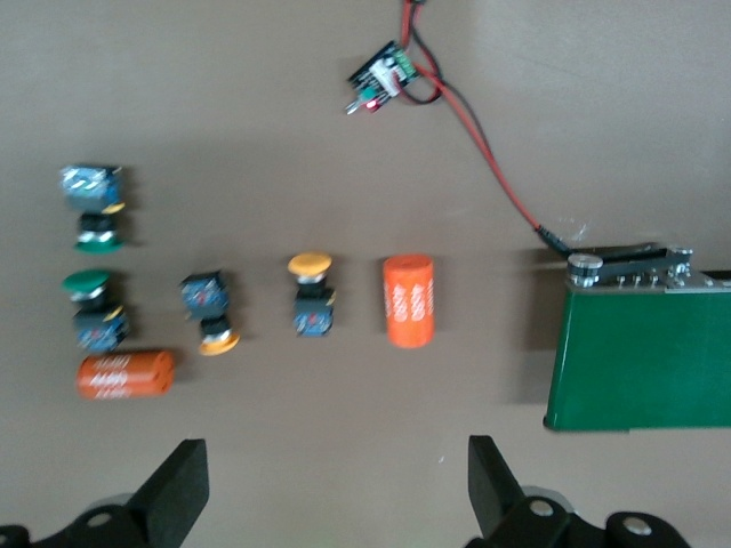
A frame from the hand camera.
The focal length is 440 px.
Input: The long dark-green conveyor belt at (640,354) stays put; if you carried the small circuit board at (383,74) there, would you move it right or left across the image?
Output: right
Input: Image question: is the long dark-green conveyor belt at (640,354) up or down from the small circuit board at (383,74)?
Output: down
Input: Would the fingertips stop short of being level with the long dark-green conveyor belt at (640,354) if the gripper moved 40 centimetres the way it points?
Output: no
